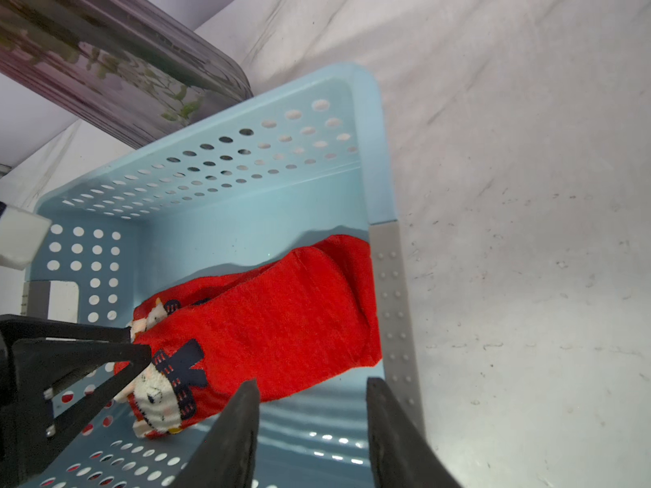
Guess how far pixel (x=392, y=42) is from the lens. [cm]

Around 20 cm.

Estimate how far from the lens pixel (x=335, y=92) is. [cm]

Around 13 cm.

depth from camera for pixel (x=11, y=34)
[cm]

Around 12 cm.

Find the distance between pixel (x=215, y=162) and the camera. [cm]

Around 18 cm.

Estimate how far from the lens pixel (x=184, y=158) is. [cm]

Around 17 cm.

Need depth of pixel (x=246, y=44) from the camera. [cm]

Around 26 cm.

What's the depth to pixel (x=243, y=364) (cm)?

Around 20 cm.

Using depth, how far is pixel (x=11, y=34) from pixel (x=392, y=42) (cm)?

Around 22 cm.

